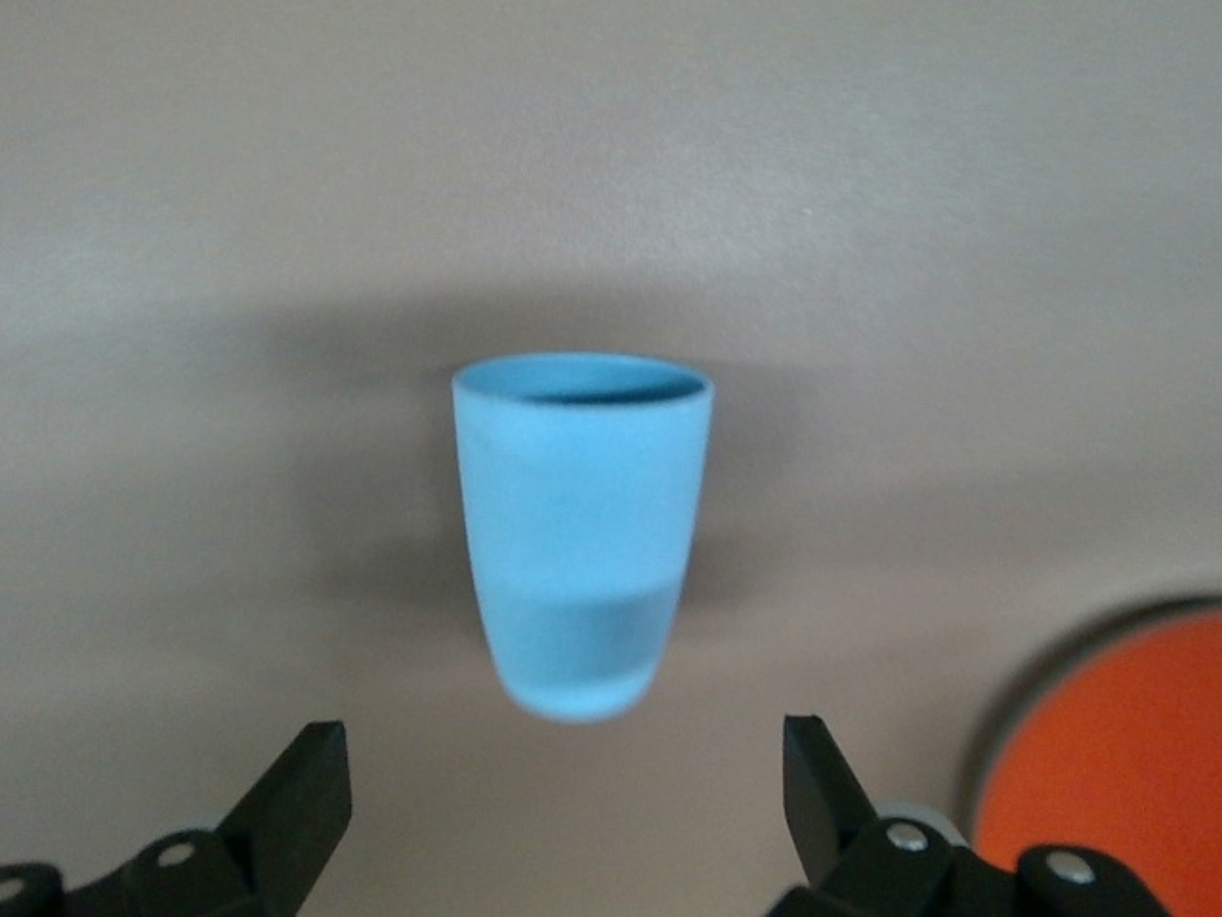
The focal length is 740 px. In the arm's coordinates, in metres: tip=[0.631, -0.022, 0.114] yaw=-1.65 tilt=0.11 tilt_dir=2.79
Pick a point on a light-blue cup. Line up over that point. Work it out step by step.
Light-blue cup: at (577, 537)
Going straight down, the gripper lands at: (583, 618)
Gap right in the picture ≈ -0.001 m
Gap up in the picture ≈ 0.026 m
Picture right, in the arm's axes = (cos(yaw), sin(yaw)) = (cos(-1.65), sin(-1.65)) = (-0.079, -0.997)
Picture up, in the arm's axes = (-sin(yaw), cos(yaw)) = (0.997, -0.079)
Move = gap right × picture right + gap up × picture up = -0.001 × (-0.079, -0.997) + 0.026 × (0.997, -0.079) = (0.026, -0.001) m
New position = tip + move = (0.631, -0.022) + (0.026, -0.001) = (0.657, -0.023) m
Length of the move = √(0.026² + (-0.001)²) = 0.026 m
Lined up before the move (within 0.02 m)? 0.026 ≥ 0.02, so no
